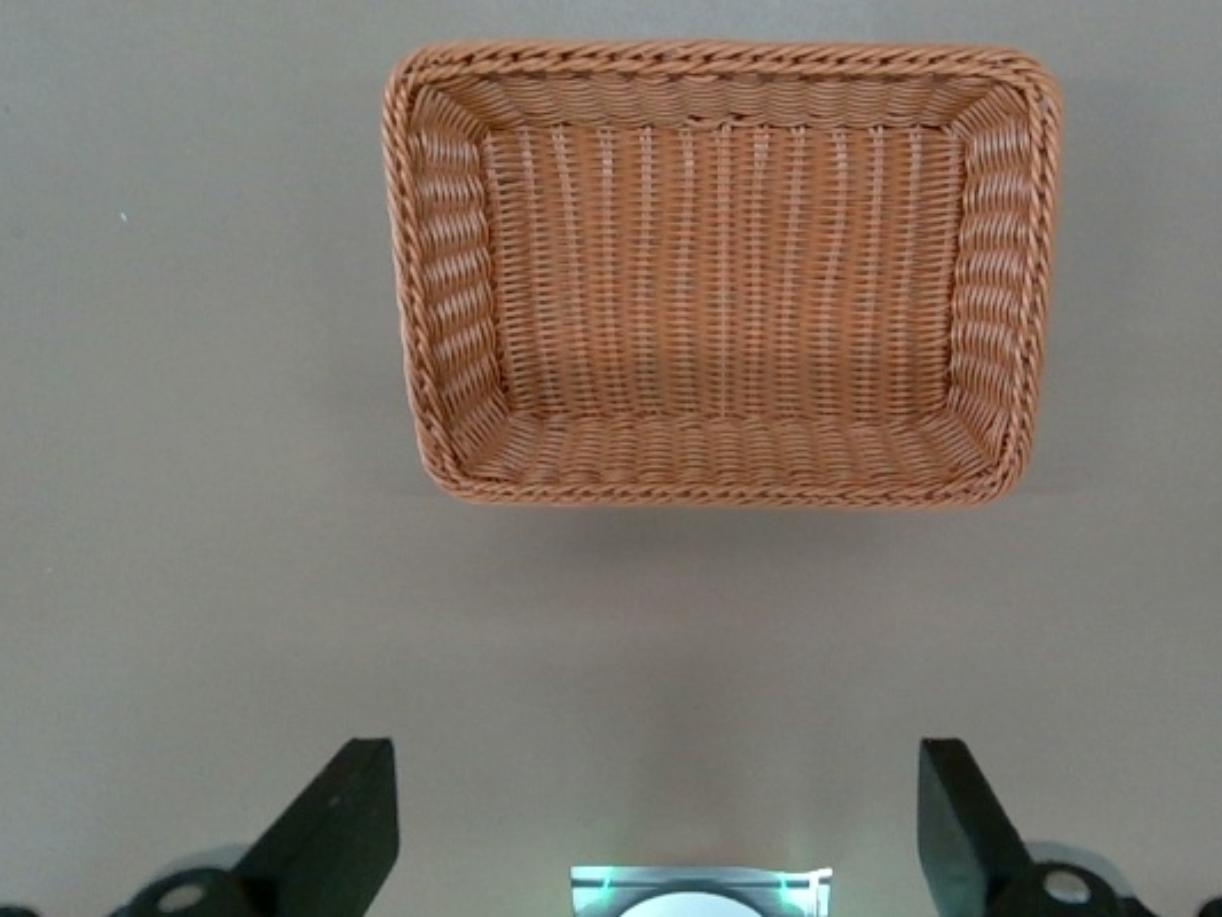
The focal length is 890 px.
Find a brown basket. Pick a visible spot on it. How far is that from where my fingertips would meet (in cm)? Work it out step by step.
Where the fingertips would meet: at (659, 758), depth ≈ 16.4 cm
Brown basket: at (711, 273), depth ≈ 52.3 cm
Ahead = object depth - fingertip depth = 52.3 - 16.4 = 35.9 cm
Right of the fingertips ≈ 0.8 cm
Down from the fingertips ≈ -15.0 cm
Distance = √(ahead² + right² + down²) = √(35.9² + 0.8² + (-15.0)²) = 38.9 cm
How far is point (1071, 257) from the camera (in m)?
0.524
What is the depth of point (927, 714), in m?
0.613
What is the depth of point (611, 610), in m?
0.591
